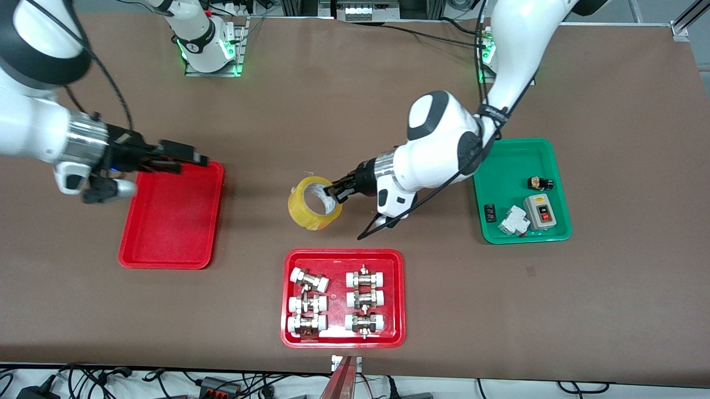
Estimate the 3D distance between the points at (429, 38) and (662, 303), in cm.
110.2
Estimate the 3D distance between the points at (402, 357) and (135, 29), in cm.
145.3
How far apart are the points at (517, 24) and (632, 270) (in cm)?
86.2
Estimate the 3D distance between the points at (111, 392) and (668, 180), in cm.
172.9
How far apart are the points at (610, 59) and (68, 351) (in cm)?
194.4
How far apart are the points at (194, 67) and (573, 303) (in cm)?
142.0
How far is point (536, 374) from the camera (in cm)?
96.1
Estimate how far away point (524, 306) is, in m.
1.01
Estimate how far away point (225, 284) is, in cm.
103.5
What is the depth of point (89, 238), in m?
1.08
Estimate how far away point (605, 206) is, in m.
1.11
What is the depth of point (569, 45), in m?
1.31
